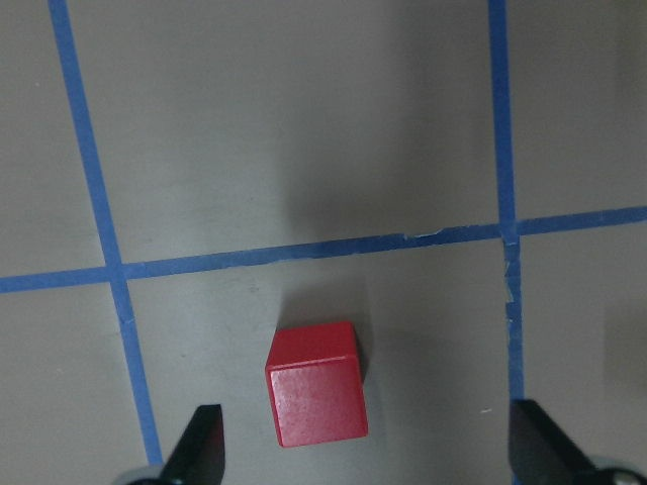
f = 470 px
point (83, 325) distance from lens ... 272 millimetres
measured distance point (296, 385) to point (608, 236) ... 192 millimetres
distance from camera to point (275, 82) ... 244 millimetres
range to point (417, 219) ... 261 millimetres
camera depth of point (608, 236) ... 265 millimetres
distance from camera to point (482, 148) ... 252 millimetres
